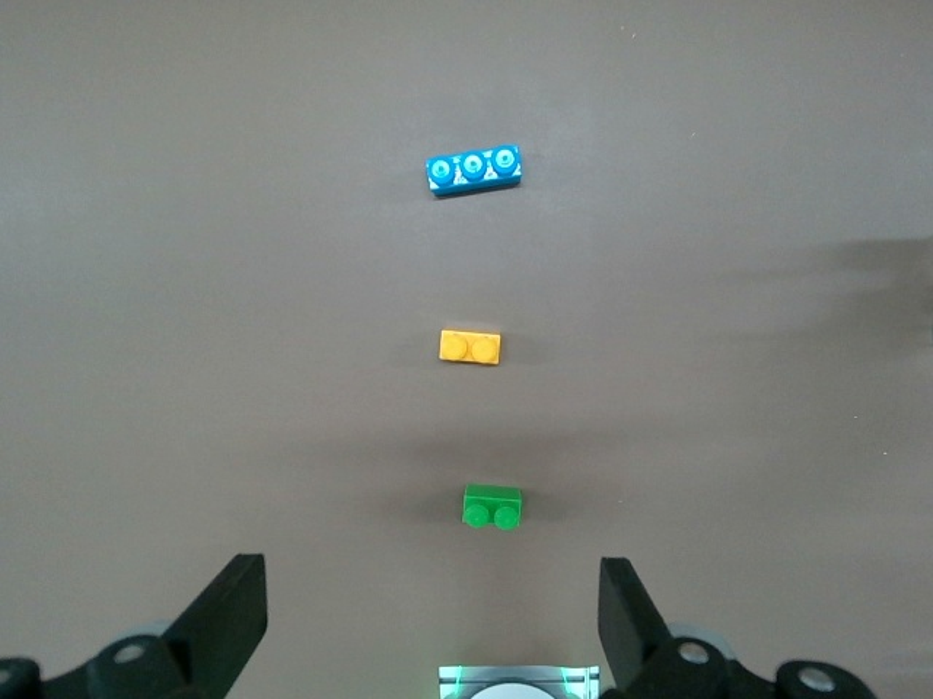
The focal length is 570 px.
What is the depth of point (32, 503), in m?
0.68
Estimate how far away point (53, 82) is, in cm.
60.3
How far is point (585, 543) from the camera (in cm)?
66.1
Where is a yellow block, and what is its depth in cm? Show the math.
Pixel: (461, 345)
Edges: (441, 344), (499, 349)
Size in the image = sqrt((499 - 441)^2 + (349 - 344)^2) = 58 px
Physical size ≈ 6.1 cm
Distance from the camera = focal length * physical size / size in the image = 570 * 6.1 / 58 = 59.9 cm
